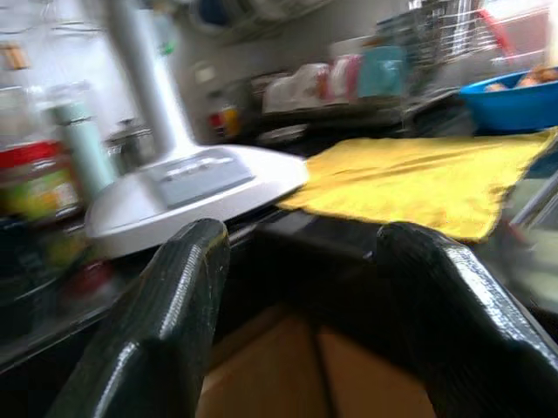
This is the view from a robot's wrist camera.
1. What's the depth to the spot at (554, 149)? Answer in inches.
roughly 13.1 in
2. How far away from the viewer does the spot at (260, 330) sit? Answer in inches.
roughly 13.8 in
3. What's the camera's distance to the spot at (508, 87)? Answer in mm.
roughly 490 mm
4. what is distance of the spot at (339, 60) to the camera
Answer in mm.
roughly 616 mm
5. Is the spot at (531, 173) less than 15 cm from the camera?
no
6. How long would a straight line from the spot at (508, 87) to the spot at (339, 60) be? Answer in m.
roughly 0.267 m
